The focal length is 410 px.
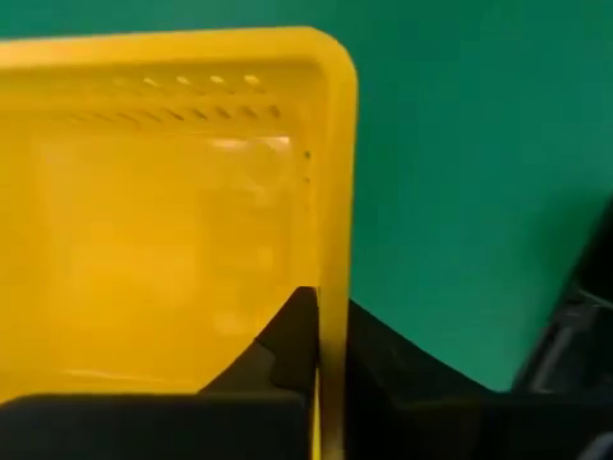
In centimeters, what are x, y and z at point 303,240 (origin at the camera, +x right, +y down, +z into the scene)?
(-0.2, 0.4, 15.9)

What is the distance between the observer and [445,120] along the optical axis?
16.7 centimetres

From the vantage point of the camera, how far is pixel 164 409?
0.034m

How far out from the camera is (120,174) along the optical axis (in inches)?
6.04

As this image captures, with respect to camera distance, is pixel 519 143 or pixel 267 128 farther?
pixel 519 143

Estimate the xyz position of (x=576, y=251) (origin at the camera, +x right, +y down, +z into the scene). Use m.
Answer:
(0.118, 0.009, 0.187)

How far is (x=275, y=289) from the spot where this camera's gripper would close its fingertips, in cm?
5.9

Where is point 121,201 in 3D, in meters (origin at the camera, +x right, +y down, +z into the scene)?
(-0.072, -0.011, 0.156)

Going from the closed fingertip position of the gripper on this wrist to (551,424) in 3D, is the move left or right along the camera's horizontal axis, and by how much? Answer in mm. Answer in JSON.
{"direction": "right", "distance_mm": 18}

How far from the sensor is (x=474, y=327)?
0.627ft

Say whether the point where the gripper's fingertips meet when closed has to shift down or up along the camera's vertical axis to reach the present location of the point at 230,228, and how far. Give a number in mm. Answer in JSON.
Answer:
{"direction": "up", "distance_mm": 21}

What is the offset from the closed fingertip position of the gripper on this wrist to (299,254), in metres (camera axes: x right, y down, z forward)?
(-0.006, -0.010, 0.051)

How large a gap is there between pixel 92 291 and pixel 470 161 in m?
0.165

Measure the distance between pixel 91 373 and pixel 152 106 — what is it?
0.406ft

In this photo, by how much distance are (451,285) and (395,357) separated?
0.128 meters

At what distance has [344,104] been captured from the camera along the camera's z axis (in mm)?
67

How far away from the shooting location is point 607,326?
0.571ft

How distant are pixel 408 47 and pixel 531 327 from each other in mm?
135

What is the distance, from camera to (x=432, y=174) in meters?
0.172

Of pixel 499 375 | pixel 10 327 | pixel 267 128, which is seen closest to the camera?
pixel 267 128

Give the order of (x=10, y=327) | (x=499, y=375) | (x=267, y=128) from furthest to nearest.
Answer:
(x=499, y=375) > (x=10, y=327) > (x=267, y=128)

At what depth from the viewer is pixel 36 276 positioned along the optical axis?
0.535ft

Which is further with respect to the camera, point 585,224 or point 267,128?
point 585,224

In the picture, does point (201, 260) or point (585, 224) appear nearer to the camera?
point (201, 260)

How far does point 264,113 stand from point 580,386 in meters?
0.175

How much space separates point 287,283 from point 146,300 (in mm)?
60

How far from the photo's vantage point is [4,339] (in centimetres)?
16.7
